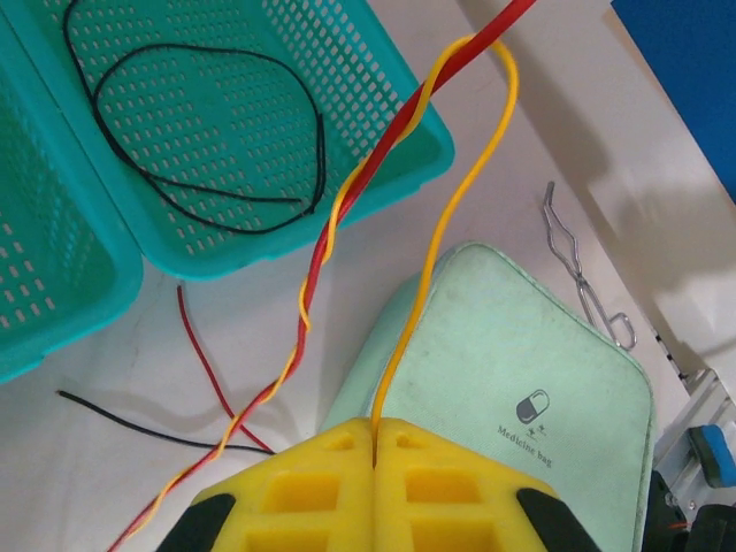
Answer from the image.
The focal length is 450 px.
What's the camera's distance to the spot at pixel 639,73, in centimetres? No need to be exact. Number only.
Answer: 57
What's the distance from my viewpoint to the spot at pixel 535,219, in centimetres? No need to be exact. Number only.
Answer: 56
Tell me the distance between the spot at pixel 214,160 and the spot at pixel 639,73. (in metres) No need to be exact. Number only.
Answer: 0.53
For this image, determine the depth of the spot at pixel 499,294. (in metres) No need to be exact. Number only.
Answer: 0.38
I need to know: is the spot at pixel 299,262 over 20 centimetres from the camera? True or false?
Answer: True.
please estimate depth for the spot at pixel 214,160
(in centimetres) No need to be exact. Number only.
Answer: 40
